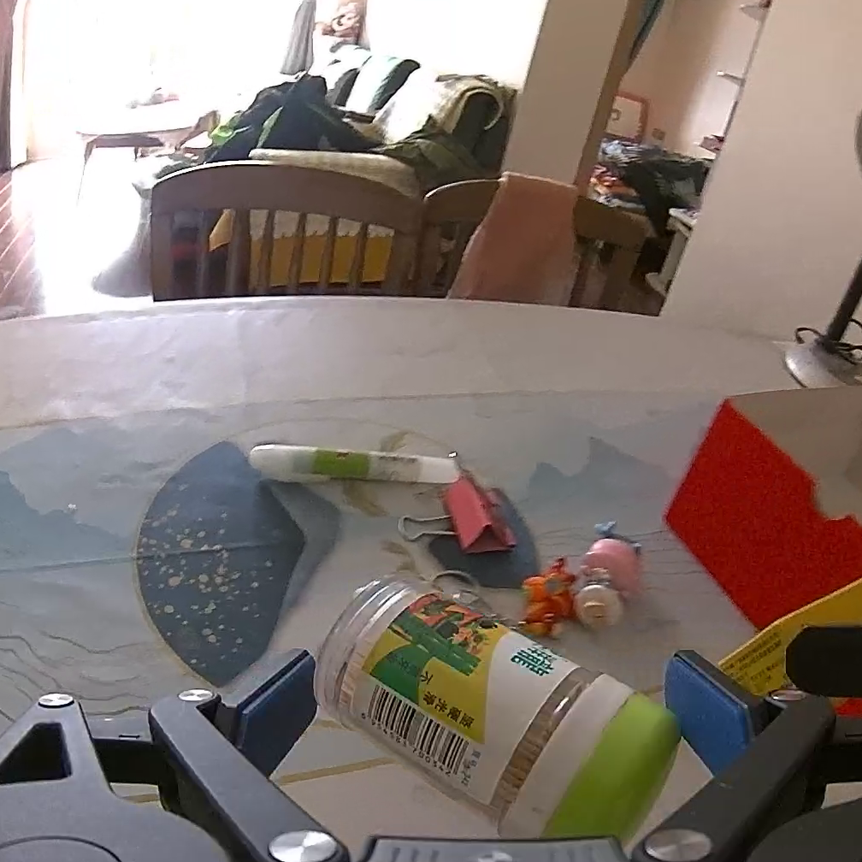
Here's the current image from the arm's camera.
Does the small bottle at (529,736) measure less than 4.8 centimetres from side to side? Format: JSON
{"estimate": true}
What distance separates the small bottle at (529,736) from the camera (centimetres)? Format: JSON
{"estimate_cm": 11.8}
